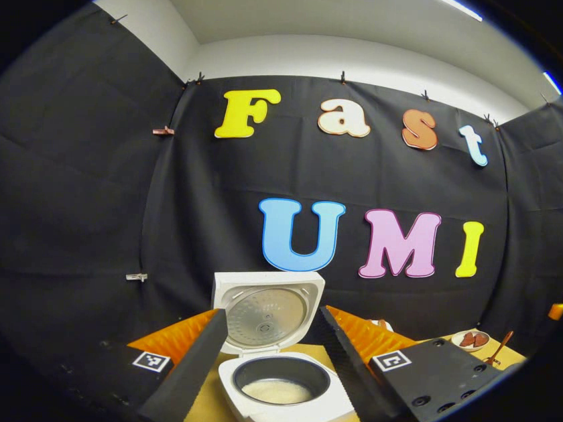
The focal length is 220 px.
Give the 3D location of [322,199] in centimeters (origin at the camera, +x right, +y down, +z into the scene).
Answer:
(16.0, -4.8, 81.7)

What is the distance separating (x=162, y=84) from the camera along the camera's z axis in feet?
2.56

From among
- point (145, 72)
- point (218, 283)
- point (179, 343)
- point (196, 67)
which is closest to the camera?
point (179, 343)

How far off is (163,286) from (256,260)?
1.424 ft

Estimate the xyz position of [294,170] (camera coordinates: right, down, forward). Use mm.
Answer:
(54, -186, 851)

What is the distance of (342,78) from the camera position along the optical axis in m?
0.92

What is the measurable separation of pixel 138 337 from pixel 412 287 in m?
1.18

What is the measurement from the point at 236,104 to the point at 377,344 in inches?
44.27

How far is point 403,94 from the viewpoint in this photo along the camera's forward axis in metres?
0.86

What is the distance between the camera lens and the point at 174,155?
886mm

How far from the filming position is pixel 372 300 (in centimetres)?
69.9

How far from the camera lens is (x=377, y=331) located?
0.10 meters

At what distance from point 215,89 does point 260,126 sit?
0.43 m

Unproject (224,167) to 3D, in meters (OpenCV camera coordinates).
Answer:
(-0.240, -0.210, 0.874)

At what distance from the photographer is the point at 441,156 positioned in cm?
77.6

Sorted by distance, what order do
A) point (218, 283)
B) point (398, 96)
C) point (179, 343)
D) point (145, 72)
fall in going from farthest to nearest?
point (398, 96)
point (145, 72)
point (218, 283)
point (179, 343)

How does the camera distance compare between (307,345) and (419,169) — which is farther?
(419,169)

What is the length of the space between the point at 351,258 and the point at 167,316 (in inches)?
32.70

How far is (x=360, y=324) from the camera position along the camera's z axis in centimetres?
11.0

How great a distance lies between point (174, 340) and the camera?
88 mm

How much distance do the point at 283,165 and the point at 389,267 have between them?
628 millimetres

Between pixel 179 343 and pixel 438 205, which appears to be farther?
pixel 438 205

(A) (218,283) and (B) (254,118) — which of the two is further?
(B) (254,118)
